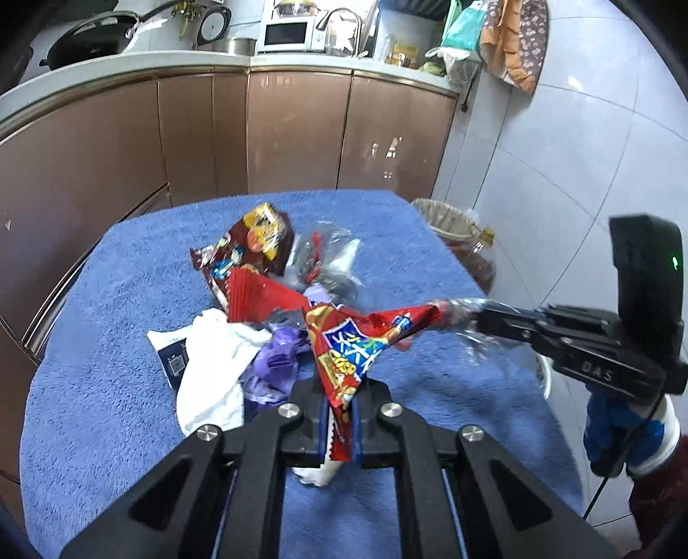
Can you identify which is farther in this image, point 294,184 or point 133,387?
point 294,184

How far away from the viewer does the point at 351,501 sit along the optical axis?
5.72 inches

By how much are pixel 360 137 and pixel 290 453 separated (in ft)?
3.849

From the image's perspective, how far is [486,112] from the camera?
2.300 ft

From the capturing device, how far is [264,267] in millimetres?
215

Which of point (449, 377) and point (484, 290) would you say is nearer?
point (449, 377)

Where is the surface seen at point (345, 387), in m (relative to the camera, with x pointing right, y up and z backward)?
(0.002, -0.036, -0.092)

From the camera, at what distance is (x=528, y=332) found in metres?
0.129

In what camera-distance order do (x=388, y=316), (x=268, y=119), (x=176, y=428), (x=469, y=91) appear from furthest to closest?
(x=268, y=119) → (x=469, y=91) → (x=176, y=428) → (x=388, y=316)

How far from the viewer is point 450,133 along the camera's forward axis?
91.8cm

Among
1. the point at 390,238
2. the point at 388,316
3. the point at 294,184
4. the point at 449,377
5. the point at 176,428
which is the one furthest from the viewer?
the point at 294,184

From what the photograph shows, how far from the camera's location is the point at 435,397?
21.6cm

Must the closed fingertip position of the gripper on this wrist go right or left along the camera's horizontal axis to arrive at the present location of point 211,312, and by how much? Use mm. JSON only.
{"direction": "left", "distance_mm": 100}

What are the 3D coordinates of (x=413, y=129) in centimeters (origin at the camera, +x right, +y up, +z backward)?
(31.1, 68.6, -94.6)

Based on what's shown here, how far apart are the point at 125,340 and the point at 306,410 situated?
25.1cm

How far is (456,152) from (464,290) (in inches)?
32.81

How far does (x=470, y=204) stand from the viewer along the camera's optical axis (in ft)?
3.248

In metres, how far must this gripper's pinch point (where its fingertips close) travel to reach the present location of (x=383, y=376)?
0.113

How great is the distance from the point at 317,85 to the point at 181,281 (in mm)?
1006

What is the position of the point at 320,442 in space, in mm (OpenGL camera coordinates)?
(-6, -47, -71)

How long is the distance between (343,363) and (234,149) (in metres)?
1.128

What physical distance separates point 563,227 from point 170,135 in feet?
3.464

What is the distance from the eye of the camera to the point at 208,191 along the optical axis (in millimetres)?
821

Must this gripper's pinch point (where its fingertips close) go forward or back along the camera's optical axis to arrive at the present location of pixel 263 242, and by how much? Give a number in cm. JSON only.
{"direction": "forward", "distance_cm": 8.7}

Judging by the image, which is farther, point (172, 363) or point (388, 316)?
point (172, 363)

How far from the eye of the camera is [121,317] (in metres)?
0.223

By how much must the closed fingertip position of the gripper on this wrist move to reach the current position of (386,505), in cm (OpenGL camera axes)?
(3.4, -12.4, -1.3)
